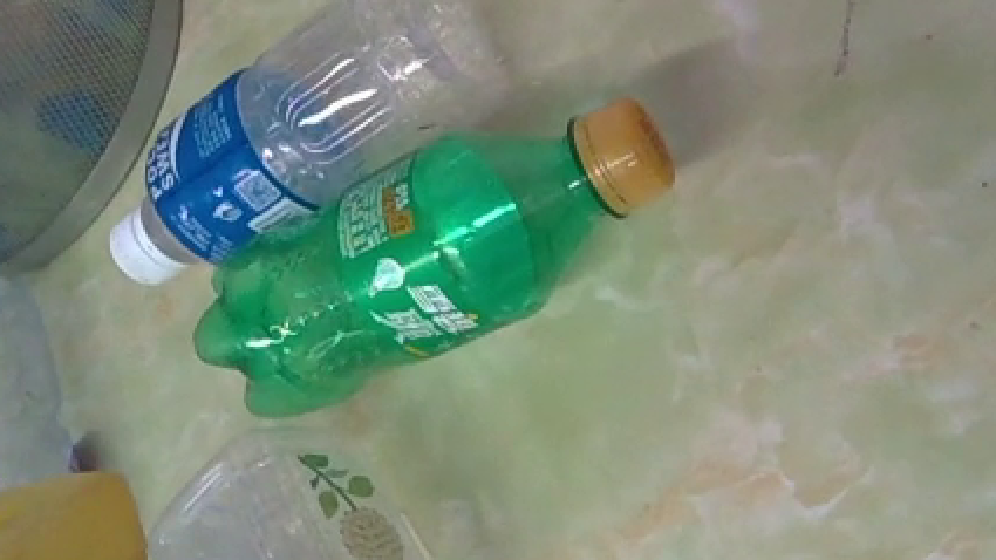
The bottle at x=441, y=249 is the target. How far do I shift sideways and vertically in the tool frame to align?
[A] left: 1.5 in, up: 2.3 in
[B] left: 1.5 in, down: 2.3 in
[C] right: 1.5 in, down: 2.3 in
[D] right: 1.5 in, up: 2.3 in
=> [B] left: 1.5 in, down: 2.3 in
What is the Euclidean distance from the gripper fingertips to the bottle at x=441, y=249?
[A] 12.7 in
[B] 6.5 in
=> [B] 6.5 in
